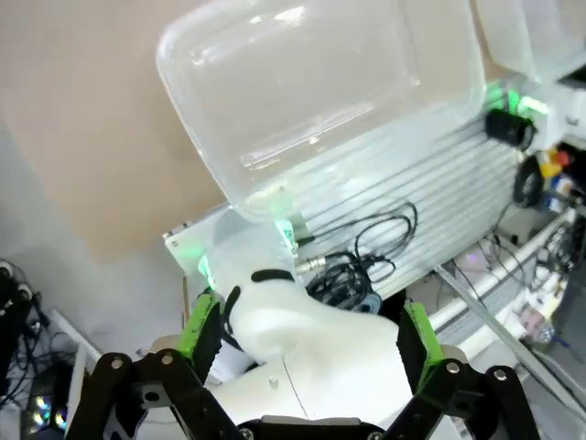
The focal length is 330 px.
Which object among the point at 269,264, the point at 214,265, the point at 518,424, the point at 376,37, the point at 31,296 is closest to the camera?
the point at 518,424

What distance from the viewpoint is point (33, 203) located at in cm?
108.0

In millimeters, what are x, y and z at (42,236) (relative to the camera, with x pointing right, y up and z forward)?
(-1081, -48, 1147)

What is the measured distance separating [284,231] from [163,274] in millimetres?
1018

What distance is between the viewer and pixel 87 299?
1.338 m

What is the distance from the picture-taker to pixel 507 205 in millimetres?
824

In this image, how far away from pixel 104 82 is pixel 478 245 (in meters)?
0.943

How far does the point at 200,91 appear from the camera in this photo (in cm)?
34.2

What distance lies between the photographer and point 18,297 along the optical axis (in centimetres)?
112.0

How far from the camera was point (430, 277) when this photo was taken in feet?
2.730

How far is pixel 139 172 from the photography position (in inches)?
14.21

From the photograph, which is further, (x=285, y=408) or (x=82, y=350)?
(x=82, y=350)

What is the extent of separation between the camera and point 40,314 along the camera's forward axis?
1262 mm

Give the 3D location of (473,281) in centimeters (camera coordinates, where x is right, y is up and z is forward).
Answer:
(48.7, -15.3, 79.5)

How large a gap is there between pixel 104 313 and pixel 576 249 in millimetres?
2023

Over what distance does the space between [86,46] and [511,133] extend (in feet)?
2.581

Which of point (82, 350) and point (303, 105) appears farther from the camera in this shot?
point (82, 350)
